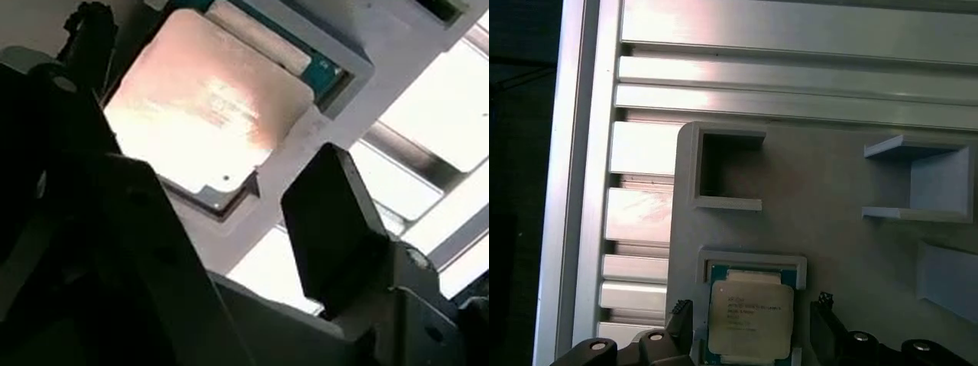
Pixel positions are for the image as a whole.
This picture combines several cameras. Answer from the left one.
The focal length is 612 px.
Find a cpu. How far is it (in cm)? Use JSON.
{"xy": [204, 106], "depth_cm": 15.1}
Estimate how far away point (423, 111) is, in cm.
17.7
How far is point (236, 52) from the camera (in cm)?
14.4
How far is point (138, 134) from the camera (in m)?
0.157
